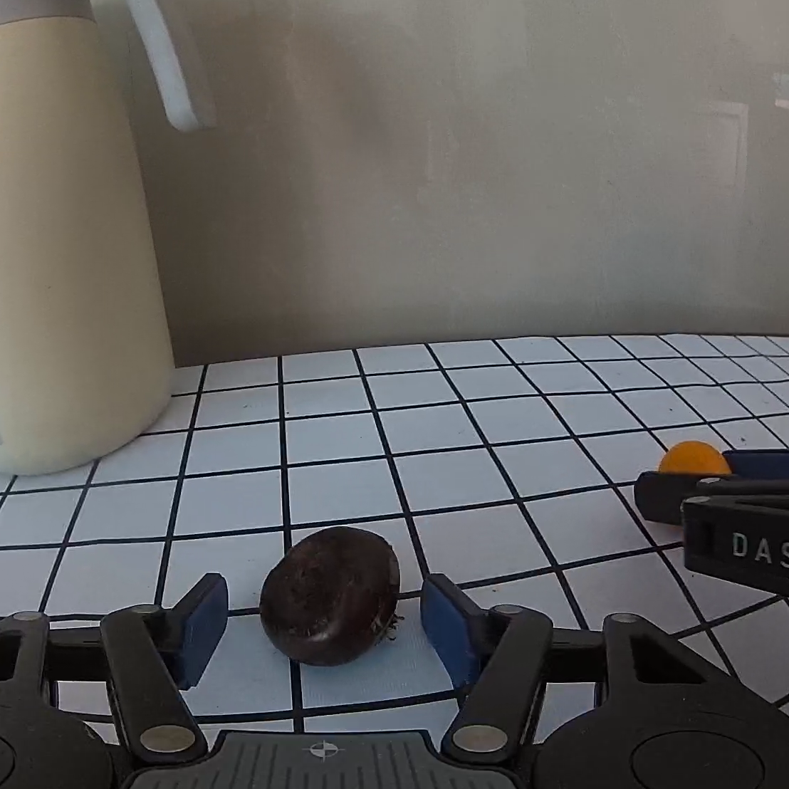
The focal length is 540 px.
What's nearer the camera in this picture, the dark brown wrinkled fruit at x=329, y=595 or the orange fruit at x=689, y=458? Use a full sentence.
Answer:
Of the orange fruit at x=689, y=458 and the dark brown wrinkled fruit at x=329, y=595, the one nearer the lens is the dark brown wrinkled fruit.
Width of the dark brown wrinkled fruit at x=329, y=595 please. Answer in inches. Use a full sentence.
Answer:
From the image, the width of the dark brown wrinkled fruit at x=329, y=595 is estimated at 1.6in.
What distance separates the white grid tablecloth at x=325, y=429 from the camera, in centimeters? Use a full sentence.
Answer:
The camera sees the white grid tablecloth at x=325, y=429 at a depth of 26.0cm.
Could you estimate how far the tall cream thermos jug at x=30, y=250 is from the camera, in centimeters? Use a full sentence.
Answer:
The depth of the tall cream thermos jug at x=30, y=250 is 18.6cm.
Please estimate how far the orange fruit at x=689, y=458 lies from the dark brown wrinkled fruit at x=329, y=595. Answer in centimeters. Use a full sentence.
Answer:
The segment joining the orange fruit at x=689, y=458 and the dark brown wrinkled fruit at x=329, y=595 has a length of 15.3cm.
